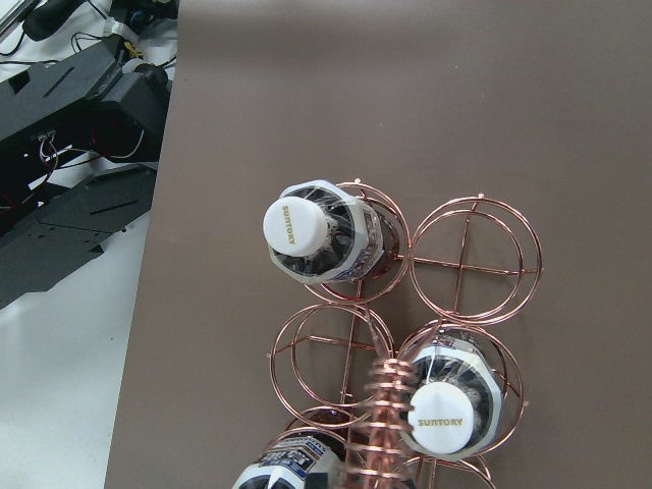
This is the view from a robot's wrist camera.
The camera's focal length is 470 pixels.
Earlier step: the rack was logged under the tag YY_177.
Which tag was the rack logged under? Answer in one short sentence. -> The rack was logged under the tag YY_177.
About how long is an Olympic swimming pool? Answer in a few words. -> 50 metres long
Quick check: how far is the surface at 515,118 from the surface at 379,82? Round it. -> 5 inches
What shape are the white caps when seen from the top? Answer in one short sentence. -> The white caps are round.
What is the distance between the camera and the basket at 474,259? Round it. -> 17 inches
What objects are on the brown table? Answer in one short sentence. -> There are plastic bottles in a copper-coloured wire rack.
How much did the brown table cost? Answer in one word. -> Unknown
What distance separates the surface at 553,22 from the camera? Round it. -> 17 inches
